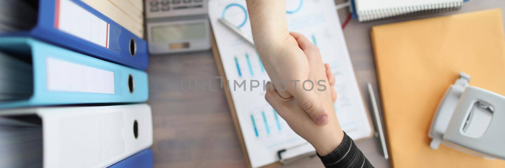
max dimension of the calculator display screen @ (x=178, y=32) (centimetres) = 10
the silver pen @ (x=377, y=121) tip-to-tip length (centimetres) = 14
real distance the metal clip on clipboard @ (x=294, y=158) to the calculator display screen @ (x=178, y=32) (centimetres) = 31
the silver pen @ (x=377, y=121) observed depth (centimetres) = 53
